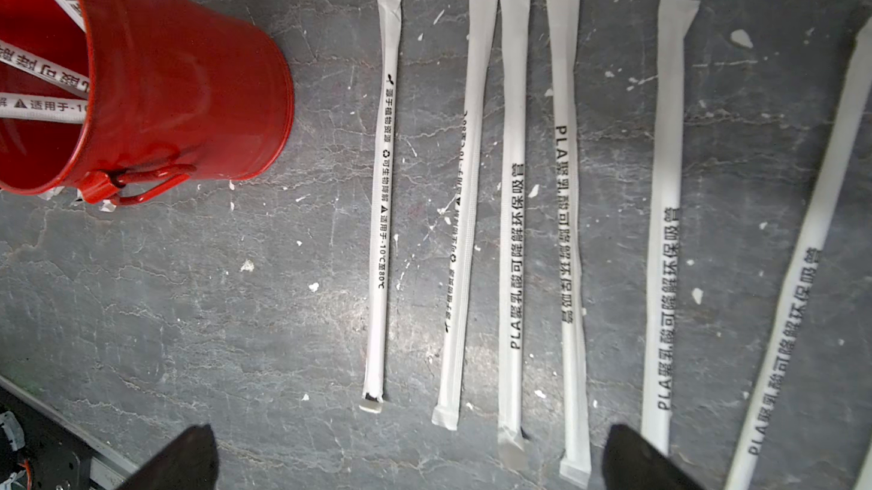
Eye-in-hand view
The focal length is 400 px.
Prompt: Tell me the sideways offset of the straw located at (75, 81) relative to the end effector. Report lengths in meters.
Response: My estimate is 0.147 m left.

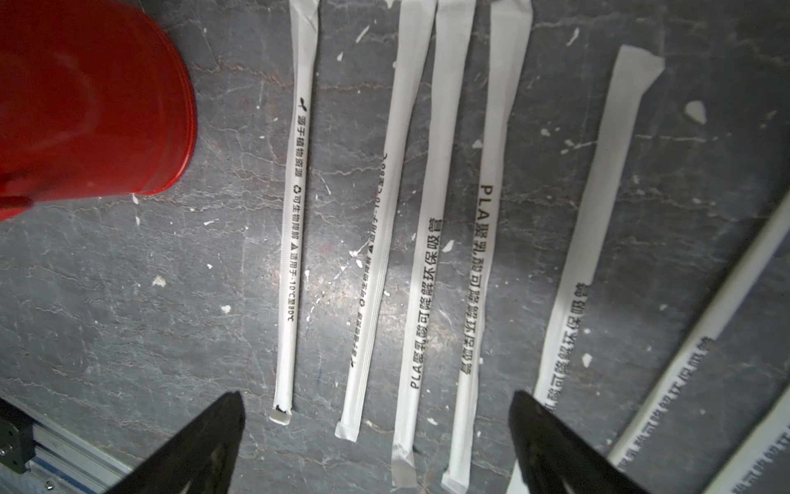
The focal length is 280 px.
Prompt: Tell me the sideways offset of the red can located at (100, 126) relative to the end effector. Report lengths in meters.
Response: My estimate is 0.114 m left.

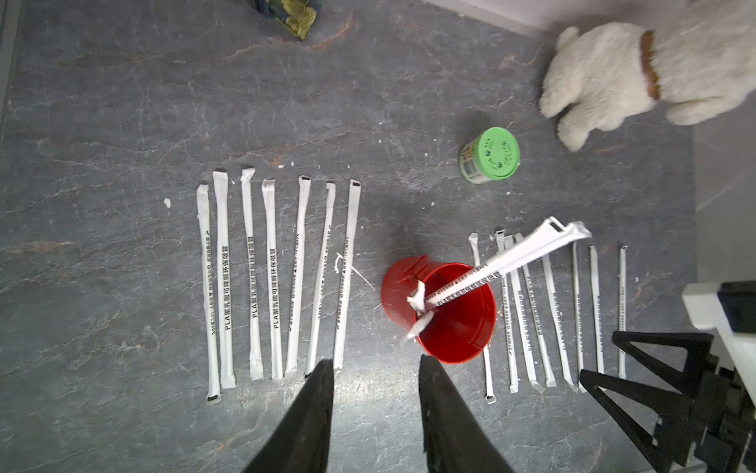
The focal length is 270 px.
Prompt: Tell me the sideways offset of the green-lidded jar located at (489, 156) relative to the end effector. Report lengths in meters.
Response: My estimate is 0.154 m right.

